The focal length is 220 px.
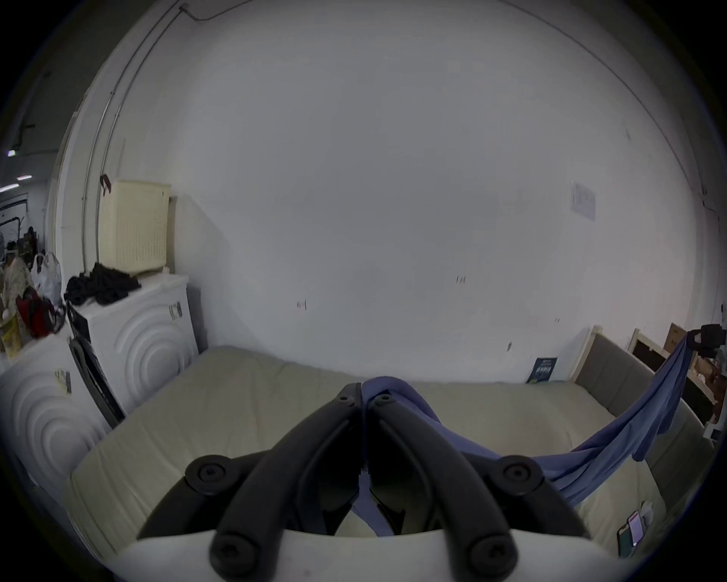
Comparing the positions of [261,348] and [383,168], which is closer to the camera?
[383,168]

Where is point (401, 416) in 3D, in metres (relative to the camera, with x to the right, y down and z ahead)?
(0.015, 0.050, 0.076)

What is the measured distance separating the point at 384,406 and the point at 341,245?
77.6 centimetres

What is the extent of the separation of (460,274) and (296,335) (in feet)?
2.475

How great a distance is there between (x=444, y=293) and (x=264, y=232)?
2.591 feet

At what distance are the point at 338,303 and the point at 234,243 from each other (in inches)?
22.17

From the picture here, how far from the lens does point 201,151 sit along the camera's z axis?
75.8 cm

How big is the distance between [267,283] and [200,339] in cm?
67.8

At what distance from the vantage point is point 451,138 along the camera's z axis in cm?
66.2

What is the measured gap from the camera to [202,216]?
0.851 metres

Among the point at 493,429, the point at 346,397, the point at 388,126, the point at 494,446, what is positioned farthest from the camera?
the point at 388,126

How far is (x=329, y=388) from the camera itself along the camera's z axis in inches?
30.62

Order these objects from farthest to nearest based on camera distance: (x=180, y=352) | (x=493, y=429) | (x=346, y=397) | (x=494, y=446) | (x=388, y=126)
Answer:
1. (x=180, y=352)
2. (x=388, y=126)
3. (x=493, y=429)
4. (x=494, y=446)
5. (x=346, y=397)

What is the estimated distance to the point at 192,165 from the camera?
78.2 centimetres

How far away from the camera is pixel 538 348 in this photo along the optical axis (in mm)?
836

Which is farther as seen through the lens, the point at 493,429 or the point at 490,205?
the point at 490,205

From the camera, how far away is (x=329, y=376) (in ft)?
2.809

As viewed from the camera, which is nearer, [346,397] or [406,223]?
[346,397]

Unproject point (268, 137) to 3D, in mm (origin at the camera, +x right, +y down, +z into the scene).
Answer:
(-418, -674, 725)

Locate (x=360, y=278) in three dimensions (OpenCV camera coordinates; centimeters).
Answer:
(-1.4, -5.2, 84.4)

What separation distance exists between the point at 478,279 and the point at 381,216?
45.7 cm

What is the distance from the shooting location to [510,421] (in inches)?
23.78

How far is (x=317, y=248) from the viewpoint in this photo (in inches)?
32.75
